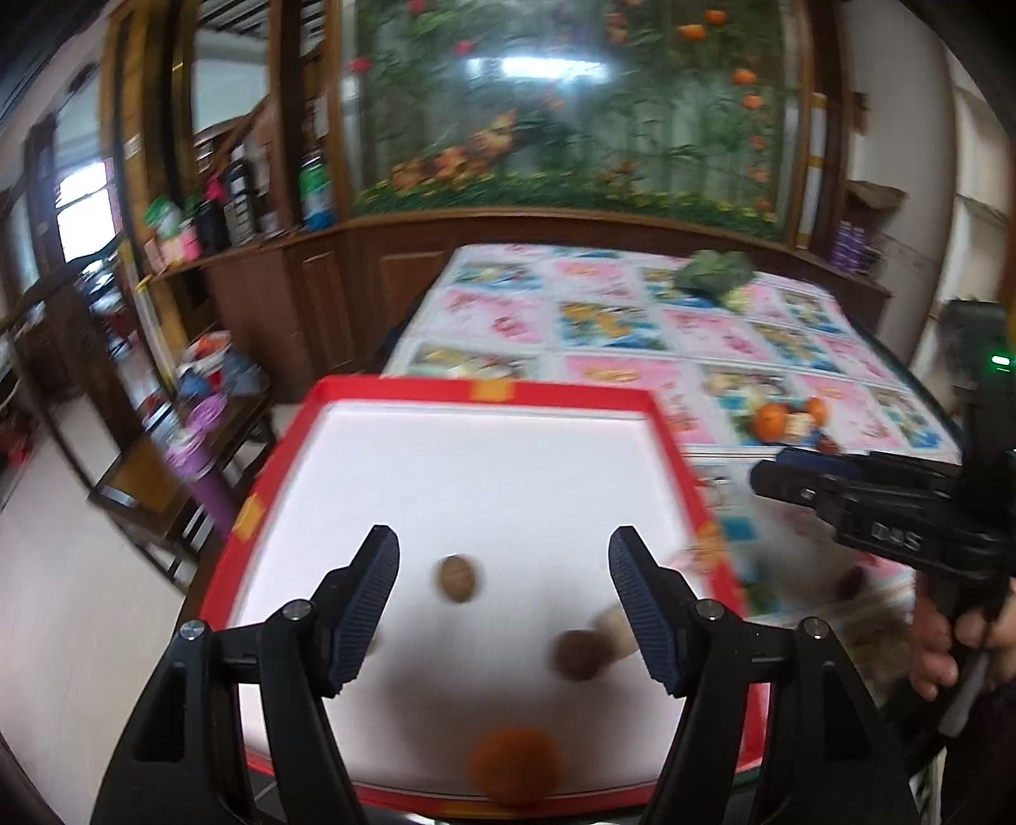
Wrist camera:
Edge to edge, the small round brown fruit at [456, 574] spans 1.8 cm.
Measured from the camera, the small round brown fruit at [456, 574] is 17.0 cm away.
